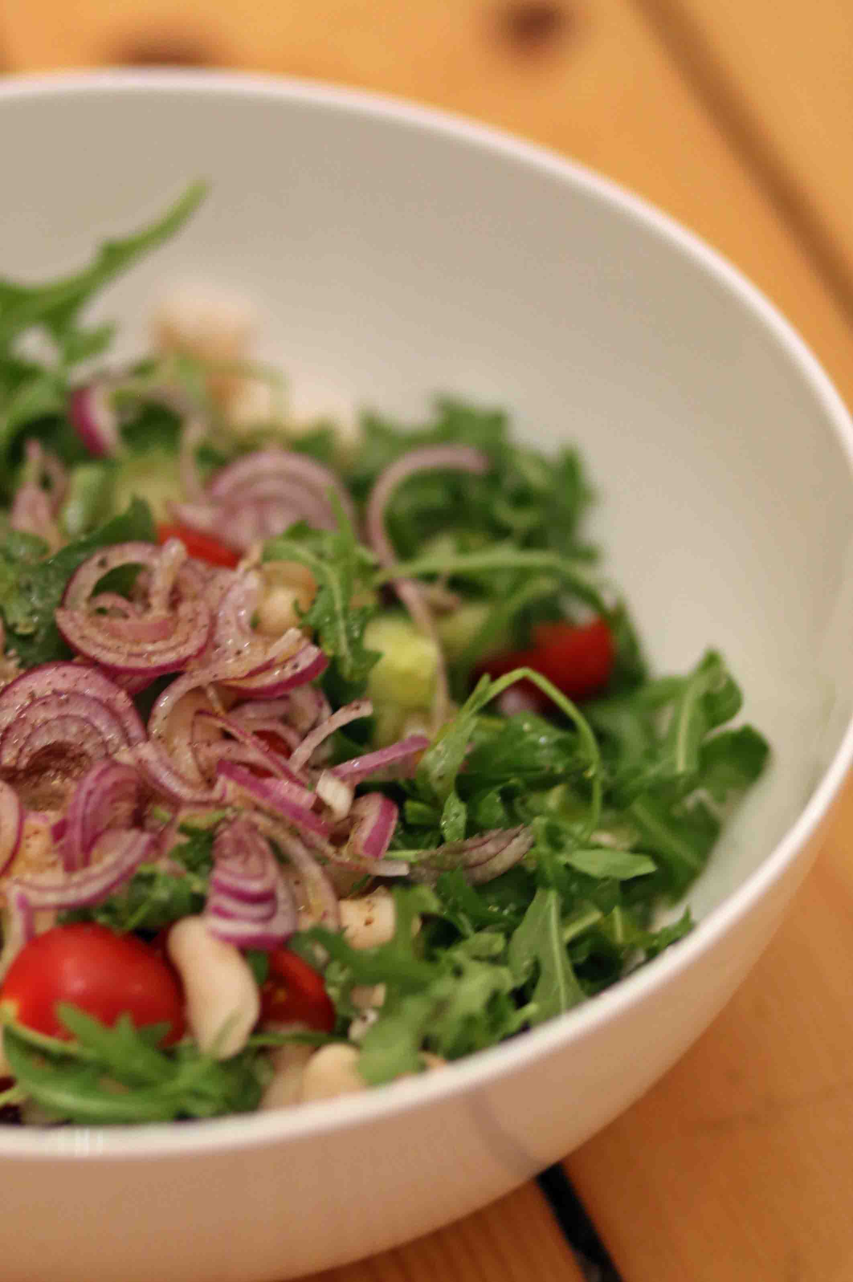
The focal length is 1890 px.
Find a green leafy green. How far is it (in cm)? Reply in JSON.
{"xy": [335, 598], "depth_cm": 25.5}
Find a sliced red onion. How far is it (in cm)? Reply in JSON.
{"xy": [386, 548], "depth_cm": 29.6}
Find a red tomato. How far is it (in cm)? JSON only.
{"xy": [563, 658], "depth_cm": 28.8}
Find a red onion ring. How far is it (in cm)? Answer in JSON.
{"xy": [137, 649], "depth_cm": 24.4}
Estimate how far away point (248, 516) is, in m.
0.295
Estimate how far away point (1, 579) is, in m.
0.254
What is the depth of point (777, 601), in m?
0.269
